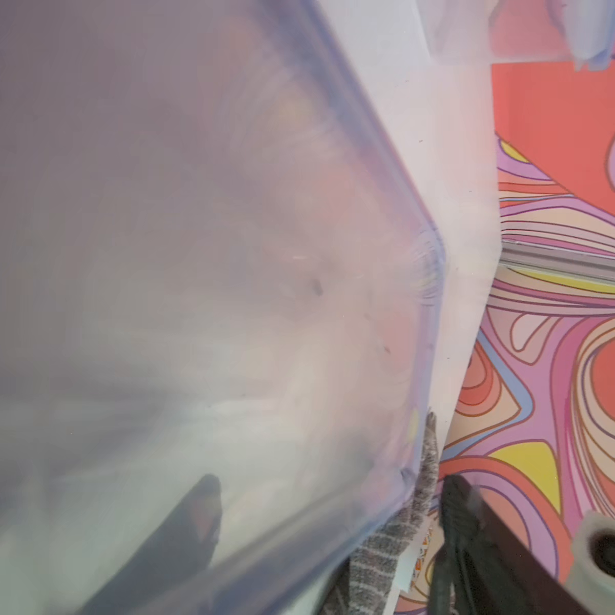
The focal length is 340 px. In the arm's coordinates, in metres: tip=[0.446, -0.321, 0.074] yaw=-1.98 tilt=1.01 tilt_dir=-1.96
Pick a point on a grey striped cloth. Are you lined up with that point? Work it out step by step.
Grey striped cloth: at (360, 590)
Spot straight below the gripper: (206, 421)
Offset right in the picture ≈ 0.076 m
Offset up in the picture ≈ -0.201 m
Picture right, in the arm's axes = (cos(yaw), sin(yaw)) = (cos(-1.98), sin(-1.98)) = (-0.398, -0.917)
Picture up, in the arm's axes = (-sin(yaw), cos(yaw)) = (0.917, -0.398)
Move = offset right × picture right + offset up × picture up = 0.076 × (-0.398, -0.917) + (-0.201) × (0.917, -0.398) = (-0.215, 0.010) m
Target = tip + move = (0.446, -0.321) + (-0.215, 0.010) = (0.231, -0.311) m
Length of the move = √((-0.215)² + 0.010²) = 0.215 m
Lined up (within 0.02 m)? 0.215 ≥ 0.02, so no
